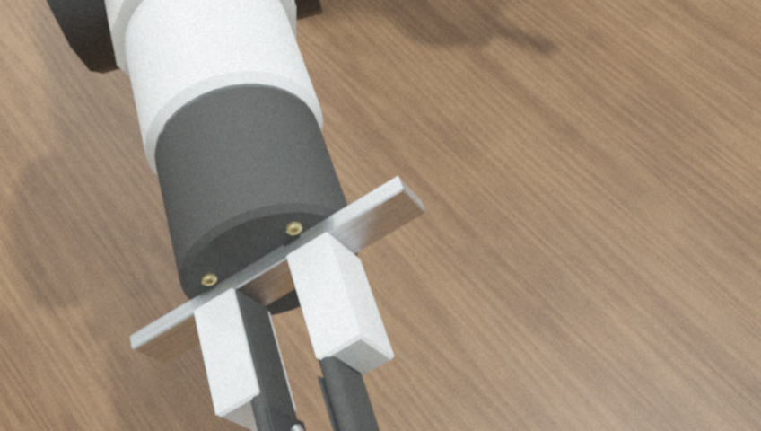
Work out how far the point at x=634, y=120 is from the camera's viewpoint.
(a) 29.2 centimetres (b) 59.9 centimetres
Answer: (b)
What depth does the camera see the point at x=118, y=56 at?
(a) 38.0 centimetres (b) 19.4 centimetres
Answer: (a)
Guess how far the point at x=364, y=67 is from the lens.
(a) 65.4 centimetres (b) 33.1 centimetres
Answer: (a)
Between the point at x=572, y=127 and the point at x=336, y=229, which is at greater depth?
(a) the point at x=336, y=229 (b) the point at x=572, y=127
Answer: (b)
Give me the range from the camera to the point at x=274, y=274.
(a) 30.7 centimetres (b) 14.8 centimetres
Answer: (a)
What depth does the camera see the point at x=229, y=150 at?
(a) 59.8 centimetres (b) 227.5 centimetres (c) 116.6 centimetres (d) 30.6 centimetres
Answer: (d)
